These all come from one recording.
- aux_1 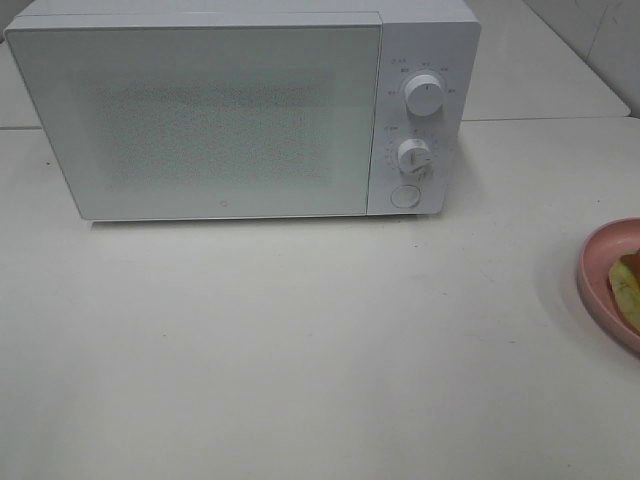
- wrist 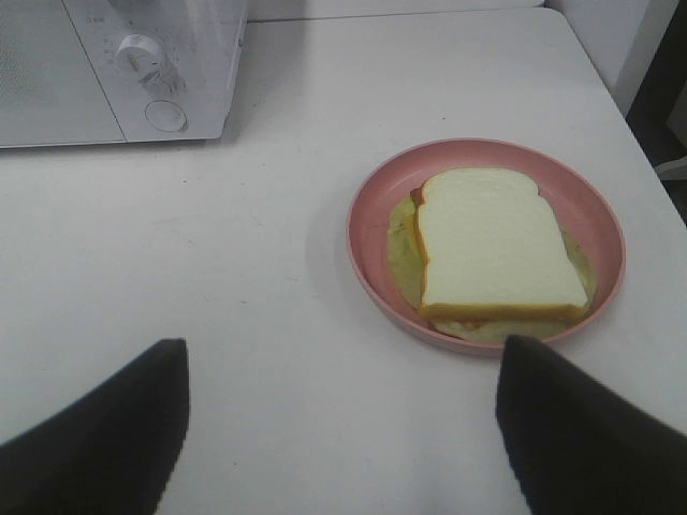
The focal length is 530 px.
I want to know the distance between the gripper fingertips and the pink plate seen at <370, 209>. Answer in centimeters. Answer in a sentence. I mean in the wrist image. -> The Euclidean distance from the gripper fingertips to the pink plate seen at <370, 209> is 34 cm.
